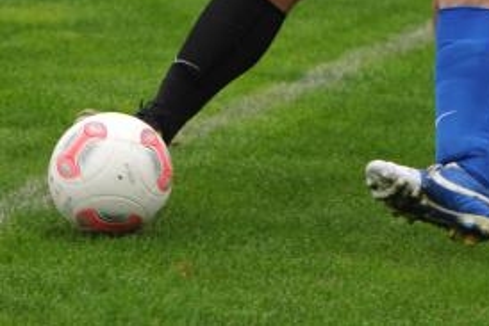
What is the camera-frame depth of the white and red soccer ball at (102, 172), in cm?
999.2
